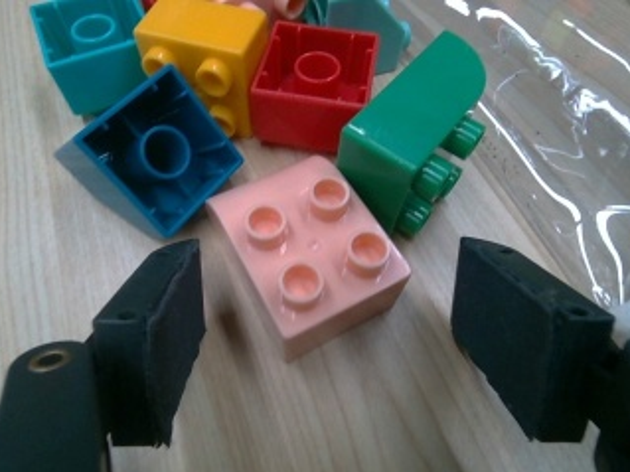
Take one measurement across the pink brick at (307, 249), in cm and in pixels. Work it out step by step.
Actual span ≈ 3.1 cm
Edge pixels: (251, 278), (373, 216)
Span in the image = √((373 - 251)² + (278 - 216)²) = 137 px
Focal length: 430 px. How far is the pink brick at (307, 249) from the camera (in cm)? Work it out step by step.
Depth = focal length × actual span / span in the image = 430 × 3.1 / 137 = 9.7 cm
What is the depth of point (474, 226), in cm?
12.1
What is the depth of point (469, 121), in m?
0.104
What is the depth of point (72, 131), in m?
0.138
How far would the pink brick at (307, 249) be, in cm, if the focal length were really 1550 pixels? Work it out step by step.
Depth = focal length × actual span / span in the image = 1550 × 3.1 / 137 = 35.1 cm
